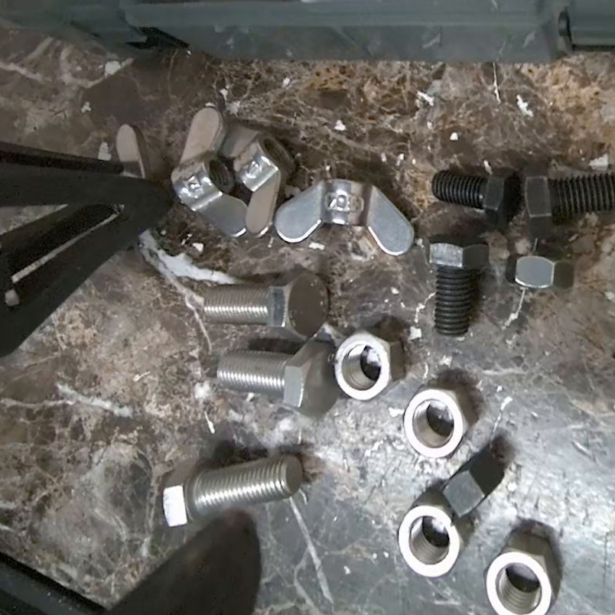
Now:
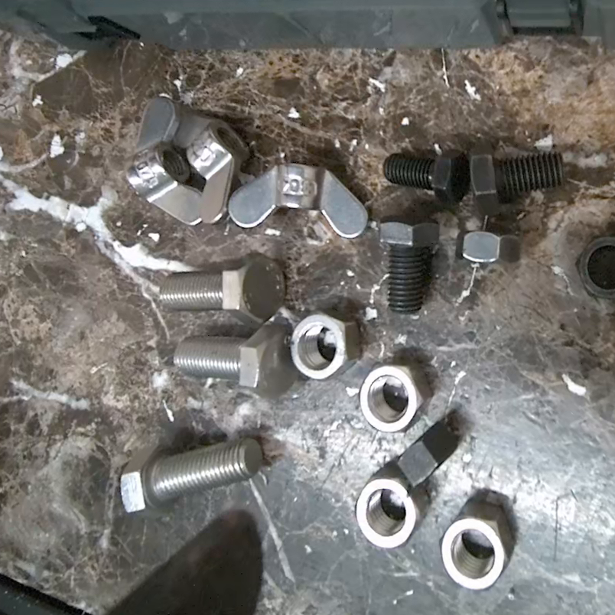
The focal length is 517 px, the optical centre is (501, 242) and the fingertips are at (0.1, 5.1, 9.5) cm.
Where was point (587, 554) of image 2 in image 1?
out of view
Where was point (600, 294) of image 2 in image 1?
out of view
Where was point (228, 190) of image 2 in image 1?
[274, 203]
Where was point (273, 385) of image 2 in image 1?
[316, 403]
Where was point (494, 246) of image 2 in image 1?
[548, 272]
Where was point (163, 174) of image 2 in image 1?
[209, 184]
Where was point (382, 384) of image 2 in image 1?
[426, 407]
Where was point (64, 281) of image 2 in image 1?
[109, 287]
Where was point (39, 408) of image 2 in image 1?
[83, 413]
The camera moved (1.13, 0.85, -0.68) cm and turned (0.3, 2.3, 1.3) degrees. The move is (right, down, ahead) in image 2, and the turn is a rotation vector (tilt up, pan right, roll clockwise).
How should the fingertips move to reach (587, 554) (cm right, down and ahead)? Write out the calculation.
In image 1: out of view, so can't triangulate
Depth by eye: about 18.9 cm
Right of the camera: about 3.2 cm
Down from the camera: about 10.6 cm
Offset = (right, down, depth) - fingertips = (3.2, 10.6, 18.9) - (0.1, 5.1, 9.5) = (3.1, 5.5, 9.4) cm
Is that point where the fingertips would close? no
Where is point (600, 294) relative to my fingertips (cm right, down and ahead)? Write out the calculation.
In image 1: out of view, so can't triangulate
Depth by eye: about 18.0 cm
Right of the camera = (x - centre x) * depth / focal length = (600 - 501) * 18.0 / 517 = 3.4 cm
Down from the camera = (y - centre y) * depth / focal length = (294 - 242) * 18.0 / 517 = 1.8 cm
Offset = (right, down, depth) - fingertips = (3.4, 1.8, 18.0) - (0.1, 5.1, 9.5) = (3.3, -3.3, 8.5) cm
Is that point where the fingertips would close? no
